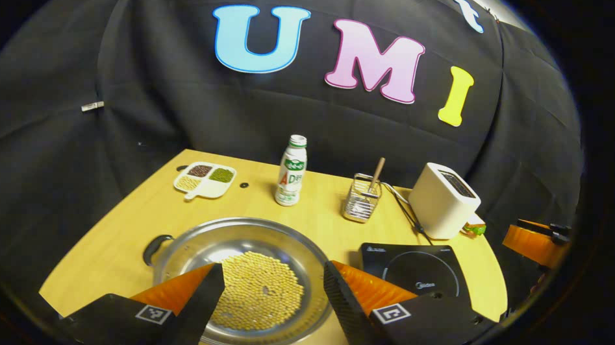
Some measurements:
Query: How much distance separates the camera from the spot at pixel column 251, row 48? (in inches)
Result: 22.1 in
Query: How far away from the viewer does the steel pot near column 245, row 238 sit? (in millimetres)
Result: 362 mm
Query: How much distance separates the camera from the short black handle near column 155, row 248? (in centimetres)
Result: 27.7 cm
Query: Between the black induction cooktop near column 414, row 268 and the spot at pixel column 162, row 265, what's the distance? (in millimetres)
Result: 451 mm
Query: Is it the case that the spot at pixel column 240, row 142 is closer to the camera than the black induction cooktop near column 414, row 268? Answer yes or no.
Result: no
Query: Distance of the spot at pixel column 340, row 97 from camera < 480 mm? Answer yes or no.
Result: no
